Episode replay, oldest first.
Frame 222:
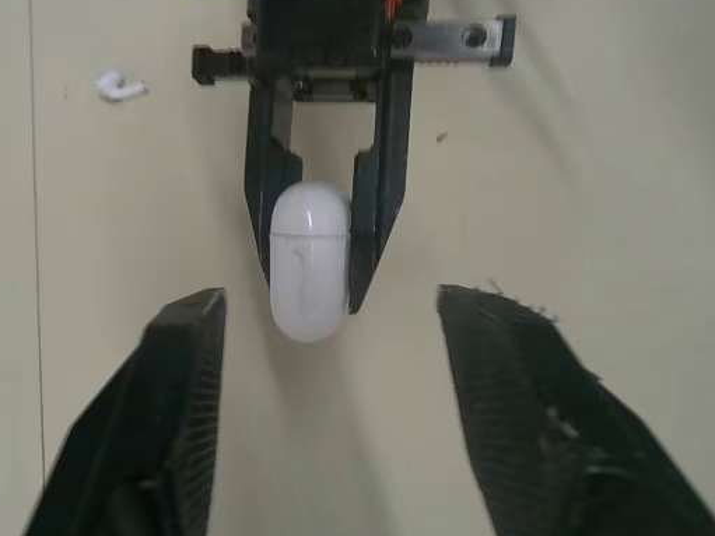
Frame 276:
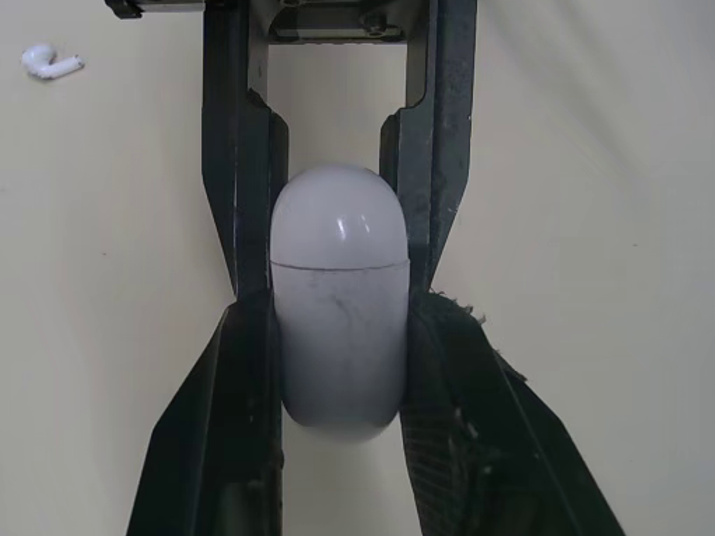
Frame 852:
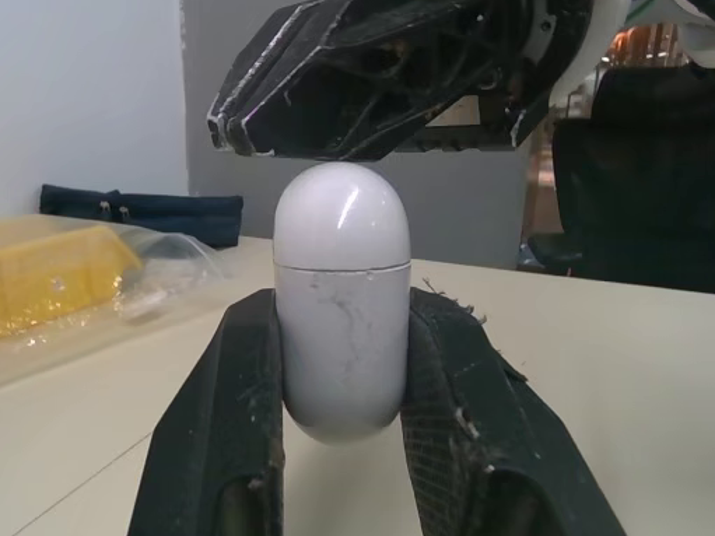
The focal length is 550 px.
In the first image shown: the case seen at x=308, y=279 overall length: 0.045 m
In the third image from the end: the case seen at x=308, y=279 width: 0.022 m
